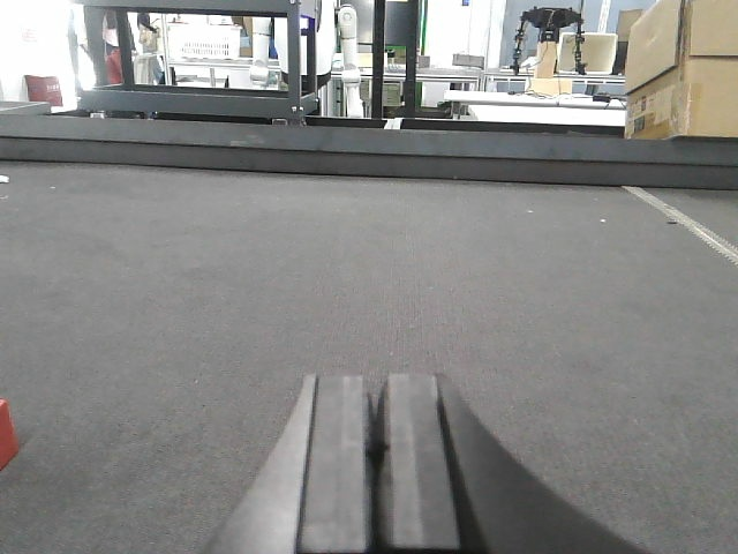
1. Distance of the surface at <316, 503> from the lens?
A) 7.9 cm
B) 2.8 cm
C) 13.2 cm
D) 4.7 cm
A
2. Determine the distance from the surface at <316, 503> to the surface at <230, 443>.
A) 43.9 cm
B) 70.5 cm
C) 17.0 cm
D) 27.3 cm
D
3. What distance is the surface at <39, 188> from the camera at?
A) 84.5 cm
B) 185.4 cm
A
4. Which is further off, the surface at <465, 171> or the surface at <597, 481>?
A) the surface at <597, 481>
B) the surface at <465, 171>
B
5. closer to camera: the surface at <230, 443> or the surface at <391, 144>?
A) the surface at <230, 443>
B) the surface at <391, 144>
A
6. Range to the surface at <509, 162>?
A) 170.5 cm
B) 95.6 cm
B
